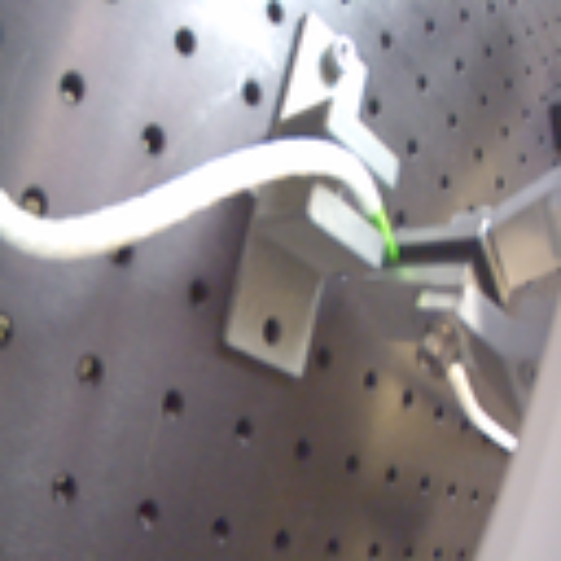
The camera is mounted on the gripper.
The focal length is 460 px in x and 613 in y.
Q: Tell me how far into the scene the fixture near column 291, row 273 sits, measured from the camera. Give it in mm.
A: 141 millimeters.
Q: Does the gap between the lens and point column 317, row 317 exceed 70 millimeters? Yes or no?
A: Yes.
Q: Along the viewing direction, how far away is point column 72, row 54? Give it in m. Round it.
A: 0.10 meters.
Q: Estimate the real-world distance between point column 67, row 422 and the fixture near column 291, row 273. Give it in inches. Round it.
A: 3 inches.
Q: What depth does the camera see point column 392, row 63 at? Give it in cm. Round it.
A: 17 centimeters.
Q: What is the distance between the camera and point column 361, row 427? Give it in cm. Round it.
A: 17 centimeters.
